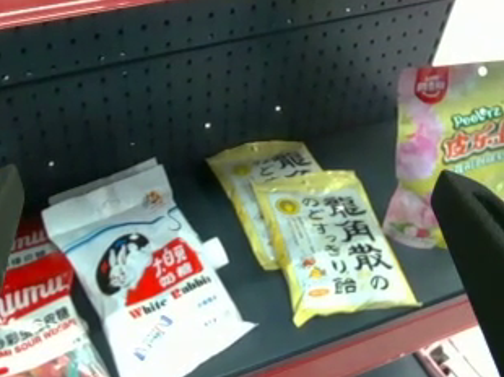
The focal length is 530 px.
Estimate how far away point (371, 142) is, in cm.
73.0
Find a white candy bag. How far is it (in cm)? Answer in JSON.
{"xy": [129, 241], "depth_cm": 54.1}
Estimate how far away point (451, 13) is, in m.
0.689
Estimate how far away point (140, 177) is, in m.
0.582
